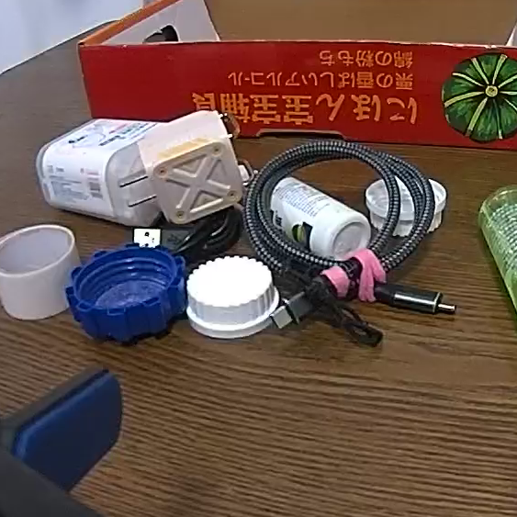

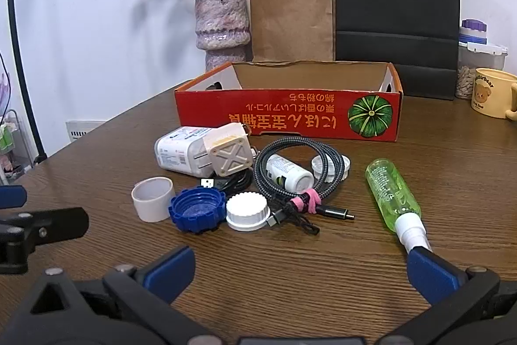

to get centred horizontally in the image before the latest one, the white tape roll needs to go right.
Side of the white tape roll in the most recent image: left.
